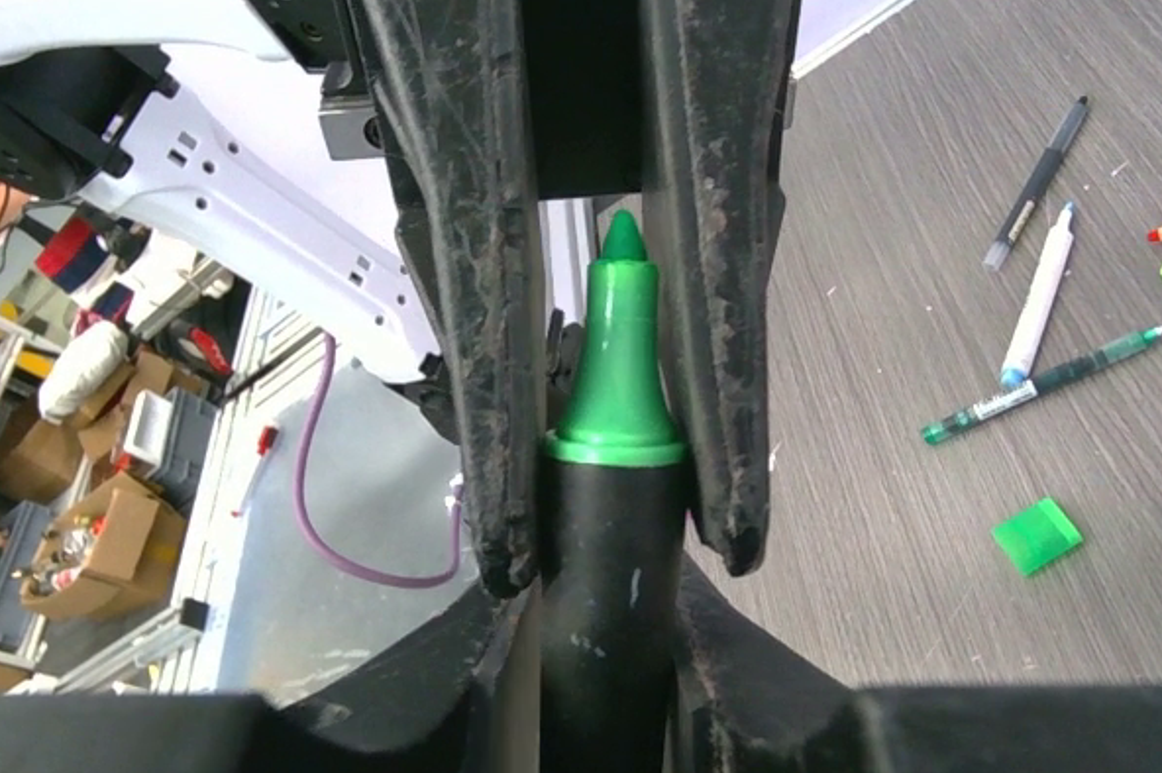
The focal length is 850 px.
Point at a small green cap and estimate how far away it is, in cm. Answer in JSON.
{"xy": [1037, 536], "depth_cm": 38.4}
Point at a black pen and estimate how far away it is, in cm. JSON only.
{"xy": [1055, 154], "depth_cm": 47.6}
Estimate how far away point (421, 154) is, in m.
0.08
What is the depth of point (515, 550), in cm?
8.9
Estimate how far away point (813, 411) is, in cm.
50.8
